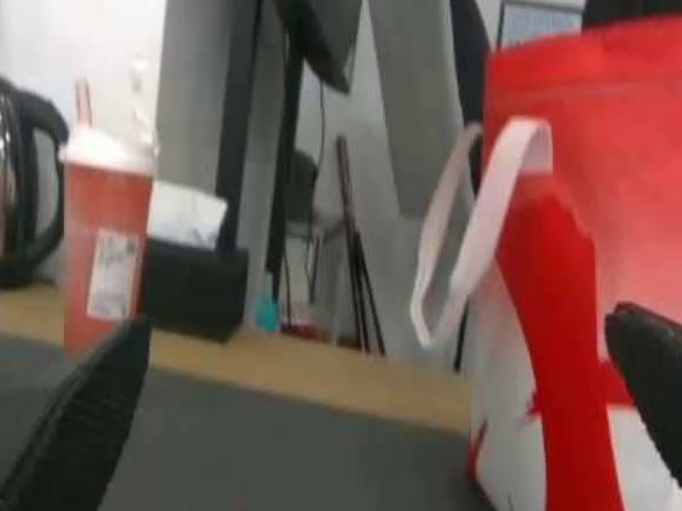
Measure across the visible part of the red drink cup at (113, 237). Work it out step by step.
Real span: about 7.1 cm
Edge pixels: (64, 238), (145, 237)
Span in pixels = sqrt((145 - 64)^2 + (238 - 237)^2) = 81 px
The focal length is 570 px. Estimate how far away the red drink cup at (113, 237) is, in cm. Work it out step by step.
Depth = focal length * real span / span in pixels = 570 * 7.1 / 81 = 50.0 cm
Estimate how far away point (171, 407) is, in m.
0.565
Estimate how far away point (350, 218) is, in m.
3.300
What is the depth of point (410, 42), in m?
1.884
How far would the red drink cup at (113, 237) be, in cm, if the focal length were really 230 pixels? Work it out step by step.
Depth = focal length * real span / span in pixels = 230 * 7.1 / 81 = 20.2 cm
